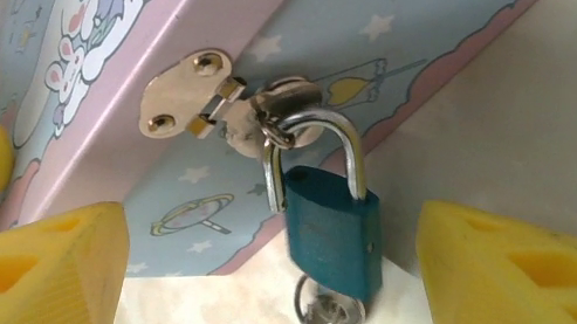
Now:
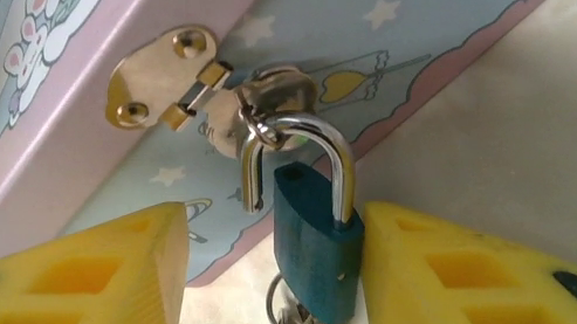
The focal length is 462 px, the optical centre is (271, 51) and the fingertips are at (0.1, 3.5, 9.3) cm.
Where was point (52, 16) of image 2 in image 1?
[87, 39]
